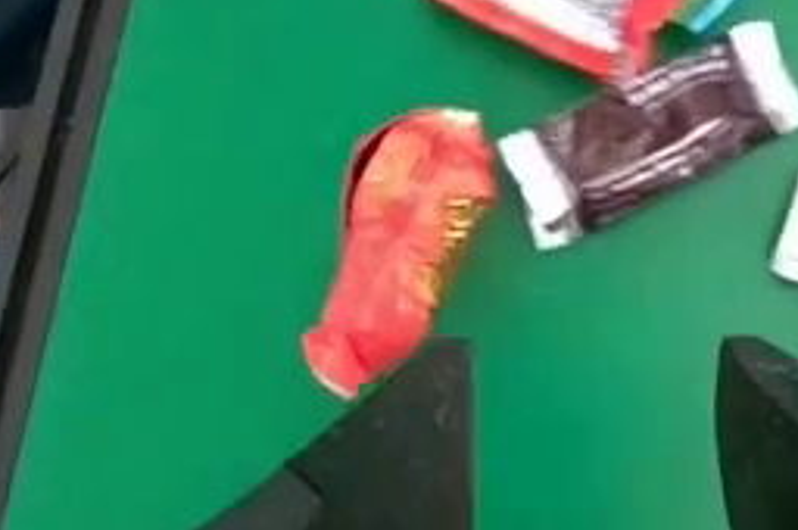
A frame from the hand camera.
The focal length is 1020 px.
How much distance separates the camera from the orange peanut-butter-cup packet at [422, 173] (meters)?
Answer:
0.253 meters
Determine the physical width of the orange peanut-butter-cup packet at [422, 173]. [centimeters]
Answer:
2.9 centimeters
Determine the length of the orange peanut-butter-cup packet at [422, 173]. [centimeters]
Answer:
7.5 centimeters
